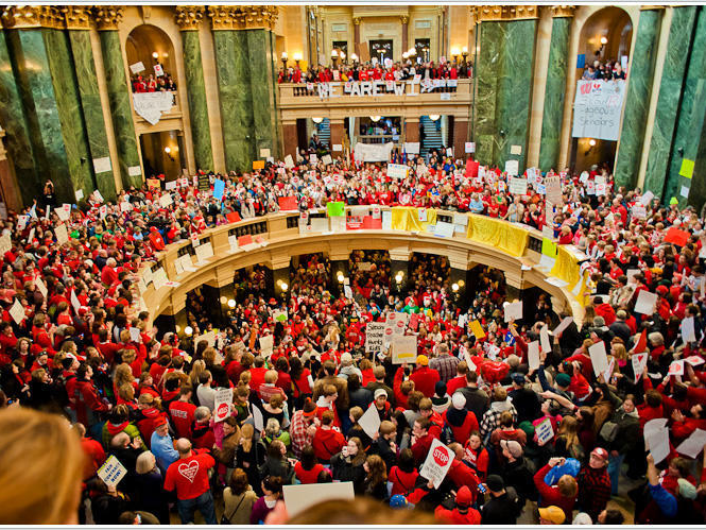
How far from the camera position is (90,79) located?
17954mm

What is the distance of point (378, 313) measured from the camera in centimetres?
1698

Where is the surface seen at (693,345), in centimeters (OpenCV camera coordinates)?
(490, 116, 743)

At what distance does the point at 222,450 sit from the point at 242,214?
13.9 m

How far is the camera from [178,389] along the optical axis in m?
7.05

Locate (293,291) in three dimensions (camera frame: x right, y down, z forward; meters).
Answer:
(-2.38, 1.06, 20.41)

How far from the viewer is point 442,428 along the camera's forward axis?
653 cm

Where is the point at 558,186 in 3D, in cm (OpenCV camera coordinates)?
(605, -231, 1511)

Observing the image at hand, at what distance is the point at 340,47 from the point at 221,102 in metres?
14.6

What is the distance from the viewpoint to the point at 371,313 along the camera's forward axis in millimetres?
16900

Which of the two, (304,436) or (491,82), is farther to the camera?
(491,82)

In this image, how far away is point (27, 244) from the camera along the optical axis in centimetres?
1320

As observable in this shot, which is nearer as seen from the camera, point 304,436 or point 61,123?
point 304,436

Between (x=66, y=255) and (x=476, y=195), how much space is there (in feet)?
44.0

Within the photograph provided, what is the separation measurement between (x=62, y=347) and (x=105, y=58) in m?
14.7

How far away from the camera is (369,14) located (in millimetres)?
32581

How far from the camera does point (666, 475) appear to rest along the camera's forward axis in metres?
5.07

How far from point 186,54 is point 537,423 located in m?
20.7

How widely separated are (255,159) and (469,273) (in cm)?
1088

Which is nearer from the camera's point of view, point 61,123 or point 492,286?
point 61,123

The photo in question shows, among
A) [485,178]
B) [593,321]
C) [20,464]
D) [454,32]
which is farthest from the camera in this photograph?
[454,32]

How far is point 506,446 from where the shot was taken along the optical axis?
542 centimetres

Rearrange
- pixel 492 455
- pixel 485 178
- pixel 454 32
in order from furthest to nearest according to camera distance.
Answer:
pixel 454 32 > pixel 485 178 > pixel 492 455
